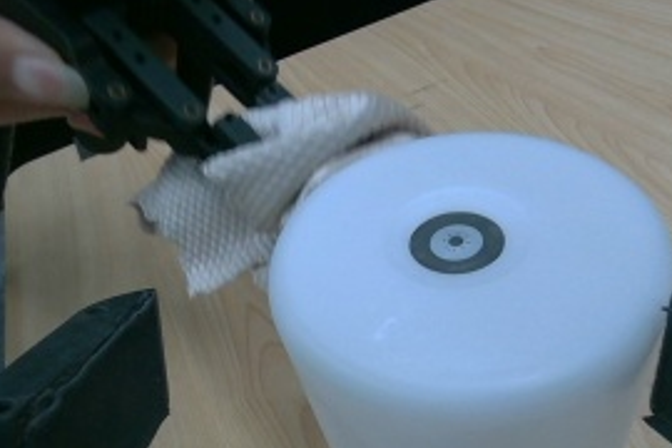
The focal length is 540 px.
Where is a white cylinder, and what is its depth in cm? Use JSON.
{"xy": [471, 267], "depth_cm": 10.7}
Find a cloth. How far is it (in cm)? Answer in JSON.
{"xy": [220, 200], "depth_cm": 17.8}
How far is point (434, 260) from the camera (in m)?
0.110
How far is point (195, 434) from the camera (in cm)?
23.4
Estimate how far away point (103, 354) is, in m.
0.072
